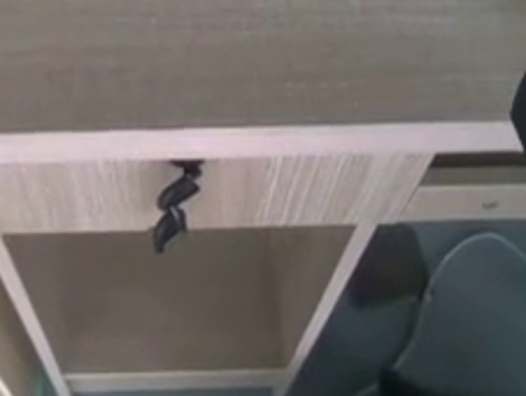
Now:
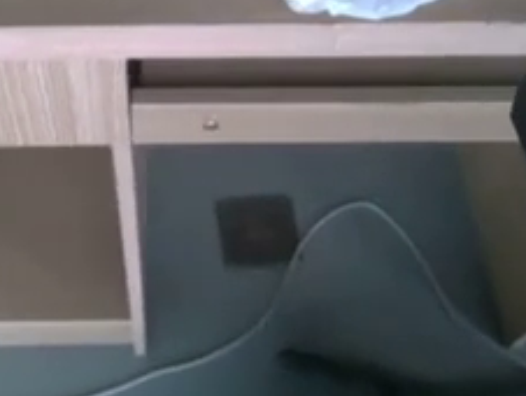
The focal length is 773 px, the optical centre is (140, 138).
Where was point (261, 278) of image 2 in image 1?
[395, 316]
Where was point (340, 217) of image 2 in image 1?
[467, 249]
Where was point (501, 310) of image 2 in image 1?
out of view
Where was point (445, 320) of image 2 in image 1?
out of view
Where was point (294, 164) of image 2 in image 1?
hidden
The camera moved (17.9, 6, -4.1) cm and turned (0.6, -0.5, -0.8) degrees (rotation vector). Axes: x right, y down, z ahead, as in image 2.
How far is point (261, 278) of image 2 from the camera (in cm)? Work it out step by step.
Match in image 1: (395, 316)
Lens distortion: small
Without the rotation = (395, 316) rotated by (-0.6, 0.5, 0.8) degrees = (401, 329)
Parallax in x = 401 - 261 = 140 px
Pixels from centre = 401 - 140 = 261 px
Depth = (focal length * move right - pixels from centre * move ahead) / parallax = (773 * 17.9 - 261 * (-4.1)) / 140 = (13836.7 - (-1070.1)) / 140 = 14906.8 / 140 = 106.5 cm
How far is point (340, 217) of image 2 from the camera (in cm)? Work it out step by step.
Match in image 1: (467, 249)
Lens distortion: small
Without the rotation = (467, 249) rotated by (-0.6, 0.5, 0.8) degrees = (474, 262)
Parallax in x = 474 - 340 = 134 px
Pixels from centre = 474 - 140 = 334 px
Depth = (focal length * move right - pixels from centre * move ahead) / parallax = (773 * 17.9 - 334 * (-4.1)) / 134 = (13836.7 - (-1369.4)) / 134 = 15206.1 / 134 = 113.5 cm
